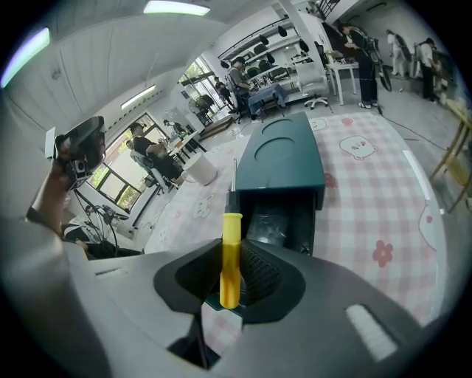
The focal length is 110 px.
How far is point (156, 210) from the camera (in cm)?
303.0
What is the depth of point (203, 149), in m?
2.334
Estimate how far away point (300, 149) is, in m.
0.164
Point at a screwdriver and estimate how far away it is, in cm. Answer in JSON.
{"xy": [230, 277], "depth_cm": 8.8}
